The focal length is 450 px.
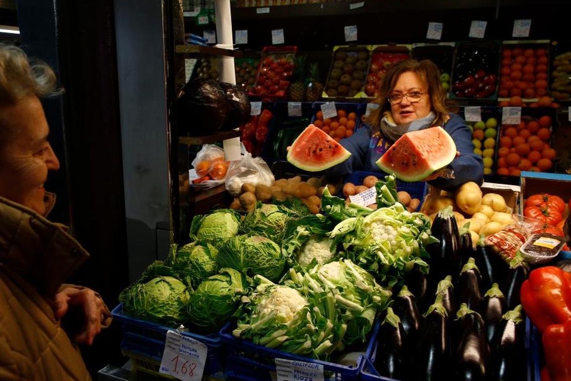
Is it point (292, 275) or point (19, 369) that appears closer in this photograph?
point (19, 369)

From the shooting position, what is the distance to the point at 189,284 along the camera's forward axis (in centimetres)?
176

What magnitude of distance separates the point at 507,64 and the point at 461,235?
4.16 metres

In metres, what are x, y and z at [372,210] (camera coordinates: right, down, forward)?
(0.37, 0.09, 1.94)

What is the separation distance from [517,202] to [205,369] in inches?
92.3

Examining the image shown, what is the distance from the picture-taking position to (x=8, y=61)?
1.00m

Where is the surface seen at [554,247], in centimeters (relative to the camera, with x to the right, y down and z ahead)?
(102, 22, 174)

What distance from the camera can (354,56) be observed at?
591 centimetres

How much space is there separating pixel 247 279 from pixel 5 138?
3.14 ft

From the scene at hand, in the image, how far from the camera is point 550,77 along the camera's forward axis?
16.9 ft

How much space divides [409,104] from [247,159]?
1171 mm

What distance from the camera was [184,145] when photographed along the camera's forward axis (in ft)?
7.62

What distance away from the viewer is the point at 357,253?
1.75m

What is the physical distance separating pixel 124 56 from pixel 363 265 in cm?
152

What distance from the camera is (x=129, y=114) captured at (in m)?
2.27

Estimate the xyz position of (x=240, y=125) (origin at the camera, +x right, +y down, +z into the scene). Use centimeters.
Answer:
(-27, -39, 269)

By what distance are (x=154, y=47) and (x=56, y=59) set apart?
0.49 meters

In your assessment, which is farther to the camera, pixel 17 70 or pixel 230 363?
pixel 230 363

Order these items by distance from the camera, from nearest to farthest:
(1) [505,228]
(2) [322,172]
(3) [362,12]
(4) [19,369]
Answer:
1. (4) [19,369]
2. (1) [505,228]
3. (2) [322,172]
4. (3) [362,12]

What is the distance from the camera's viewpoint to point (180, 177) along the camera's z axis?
233 cm

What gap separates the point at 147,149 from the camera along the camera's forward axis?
226 centimetres

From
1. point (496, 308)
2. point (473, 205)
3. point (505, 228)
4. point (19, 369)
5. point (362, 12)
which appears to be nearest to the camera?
point (19, 369)

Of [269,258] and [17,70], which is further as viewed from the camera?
[269,258]
